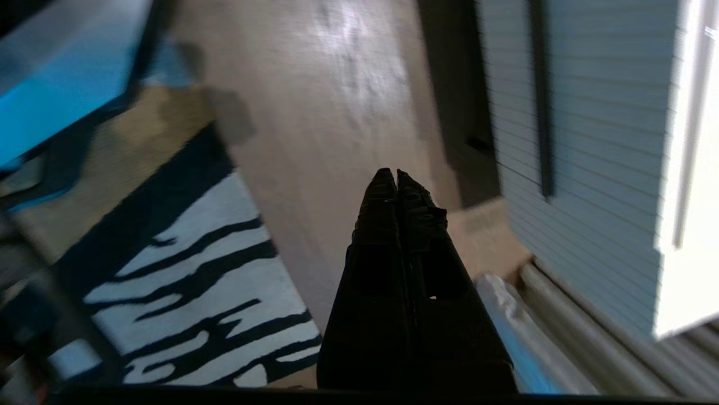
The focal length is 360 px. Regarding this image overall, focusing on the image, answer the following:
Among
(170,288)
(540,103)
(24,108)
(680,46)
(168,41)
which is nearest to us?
(680,46)

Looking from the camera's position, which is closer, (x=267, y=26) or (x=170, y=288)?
(x=267, y=26)

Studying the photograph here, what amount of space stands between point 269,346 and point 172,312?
0.220 meters

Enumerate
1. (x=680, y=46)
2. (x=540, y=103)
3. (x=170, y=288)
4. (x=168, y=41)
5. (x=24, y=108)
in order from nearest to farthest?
(x=680, y=46)
(x=24, y=108)
(x=540, y=103)
(x=168, y=41)
(x=170, y=288)

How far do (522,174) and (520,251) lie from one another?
387mm

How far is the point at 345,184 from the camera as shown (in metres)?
0.712

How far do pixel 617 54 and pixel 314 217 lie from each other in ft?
1.770

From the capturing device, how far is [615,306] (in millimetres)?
451

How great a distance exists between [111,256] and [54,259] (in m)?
0.102

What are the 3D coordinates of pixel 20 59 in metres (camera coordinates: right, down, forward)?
(-0.318, -0.134, 0.334)

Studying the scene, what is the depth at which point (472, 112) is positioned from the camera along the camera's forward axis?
28.03 inches

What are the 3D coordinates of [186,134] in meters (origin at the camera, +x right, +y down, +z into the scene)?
(-0.297, -0.116, 0.610)

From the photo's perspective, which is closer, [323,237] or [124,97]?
[124,97]

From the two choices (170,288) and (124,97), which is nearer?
(124,97)

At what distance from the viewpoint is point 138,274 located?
68.0 cm

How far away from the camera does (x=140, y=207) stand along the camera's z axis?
2.088ft

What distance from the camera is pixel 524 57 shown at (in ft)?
1.459

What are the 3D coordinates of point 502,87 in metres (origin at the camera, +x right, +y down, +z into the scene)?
(0.206, -0.170, 0.528)

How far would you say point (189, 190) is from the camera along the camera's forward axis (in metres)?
0.644

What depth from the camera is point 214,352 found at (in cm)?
78.0

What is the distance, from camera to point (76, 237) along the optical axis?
24.90 inches

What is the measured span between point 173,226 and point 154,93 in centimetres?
23.7

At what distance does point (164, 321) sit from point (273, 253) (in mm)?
263
